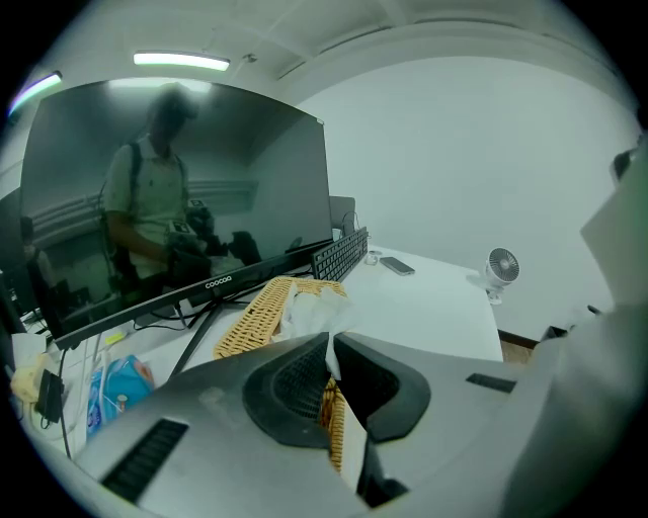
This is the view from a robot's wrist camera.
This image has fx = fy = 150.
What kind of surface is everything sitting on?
A white desk
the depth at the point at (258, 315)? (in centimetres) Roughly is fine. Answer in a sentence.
The point at (258, 315) appears at a camera distance of 18 cm.
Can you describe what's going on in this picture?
A gripper is reaching over a white desk toward a woven basket with something white and crumpled in it. A large dark monitor stands on the left and reflects a person, with a keyboard propped up beside it. A phone and a small white fan are farther to the right, in front of a plain white wall.
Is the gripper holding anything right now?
It doesn't clearly look like it's holding anything, though its dark fingertips are right over the woven basket and the white material in it.
